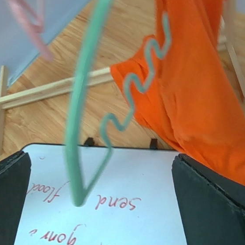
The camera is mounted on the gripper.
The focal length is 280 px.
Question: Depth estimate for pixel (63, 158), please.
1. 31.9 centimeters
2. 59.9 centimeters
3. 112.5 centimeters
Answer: 2.

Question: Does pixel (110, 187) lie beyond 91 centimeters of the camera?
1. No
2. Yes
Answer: 1.

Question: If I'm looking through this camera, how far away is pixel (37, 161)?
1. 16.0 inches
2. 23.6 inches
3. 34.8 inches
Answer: 2.

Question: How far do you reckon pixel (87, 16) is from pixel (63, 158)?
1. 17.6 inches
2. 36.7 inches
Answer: 1.

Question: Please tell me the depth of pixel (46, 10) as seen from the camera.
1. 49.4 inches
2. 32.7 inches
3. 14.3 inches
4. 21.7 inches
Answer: 2.

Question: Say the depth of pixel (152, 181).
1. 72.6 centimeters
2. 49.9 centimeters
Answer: 2.

